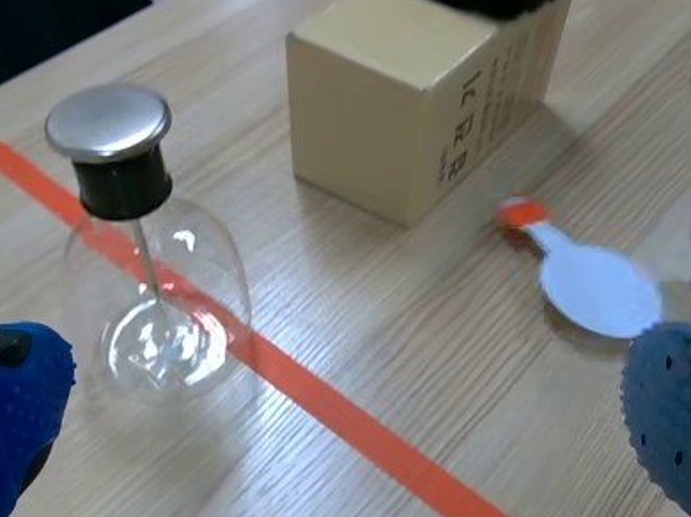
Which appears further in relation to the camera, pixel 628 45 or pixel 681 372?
pixel 628 45

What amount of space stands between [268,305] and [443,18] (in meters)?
0.193

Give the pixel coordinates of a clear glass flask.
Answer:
(151,316)

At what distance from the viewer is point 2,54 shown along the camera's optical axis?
59.5cm

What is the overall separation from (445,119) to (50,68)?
0.354m

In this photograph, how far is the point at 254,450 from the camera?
0.340 metres

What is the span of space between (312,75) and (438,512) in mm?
251

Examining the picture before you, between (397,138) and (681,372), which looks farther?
(397,138)

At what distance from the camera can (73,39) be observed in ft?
2.212

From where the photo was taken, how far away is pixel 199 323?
13.30 inches

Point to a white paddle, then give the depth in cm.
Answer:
[594,285], 41.2 cm

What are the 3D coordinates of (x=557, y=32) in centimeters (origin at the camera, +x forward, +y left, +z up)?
(49.4, -14.1, 15.1)

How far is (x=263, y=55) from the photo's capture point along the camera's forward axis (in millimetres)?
584

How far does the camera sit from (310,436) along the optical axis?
1.135 ft

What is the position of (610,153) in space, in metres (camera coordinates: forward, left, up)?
(0.497, -0.180, 0.071)

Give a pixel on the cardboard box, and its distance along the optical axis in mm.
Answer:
[426,87], 374 mm

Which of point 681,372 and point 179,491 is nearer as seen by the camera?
point 681,372

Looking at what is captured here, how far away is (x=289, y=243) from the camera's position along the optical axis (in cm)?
43.8

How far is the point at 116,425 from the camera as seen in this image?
34.8cm

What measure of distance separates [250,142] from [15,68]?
0.257 meters
